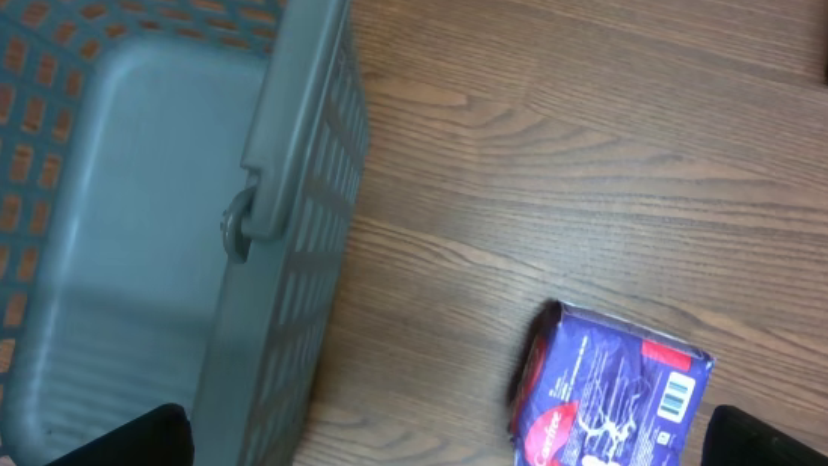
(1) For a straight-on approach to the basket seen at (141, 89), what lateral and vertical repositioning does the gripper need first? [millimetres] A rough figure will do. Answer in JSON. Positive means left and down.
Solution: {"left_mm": 257, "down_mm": -20}
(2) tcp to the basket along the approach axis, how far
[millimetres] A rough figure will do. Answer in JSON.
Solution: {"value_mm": 368}
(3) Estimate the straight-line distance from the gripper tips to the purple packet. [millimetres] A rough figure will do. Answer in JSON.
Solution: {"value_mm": 286}
